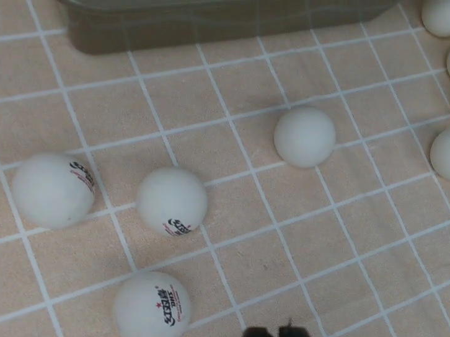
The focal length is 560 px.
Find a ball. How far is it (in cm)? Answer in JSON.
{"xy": [151, 302], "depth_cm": 27.8}
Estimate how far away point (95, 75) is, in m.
0.350
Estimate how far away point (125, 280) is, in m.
0.317
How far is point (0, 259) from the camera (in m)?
0.296
